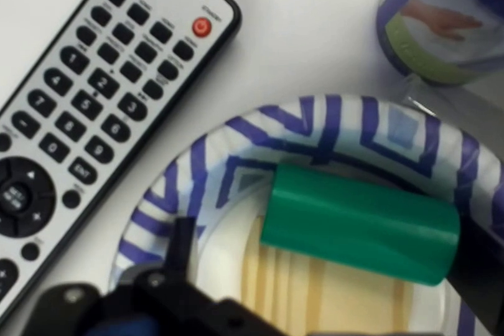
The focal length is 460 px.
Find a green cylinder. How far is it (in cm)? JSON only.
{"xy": [379, 229], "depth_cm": 14.8}
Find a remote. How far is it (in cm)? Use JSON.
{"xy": [152, 22], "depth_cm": 16.4}
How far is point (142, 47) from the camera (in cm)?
16.4
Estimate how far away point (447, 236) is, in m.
0.148
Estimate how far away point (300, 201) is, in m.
0.150
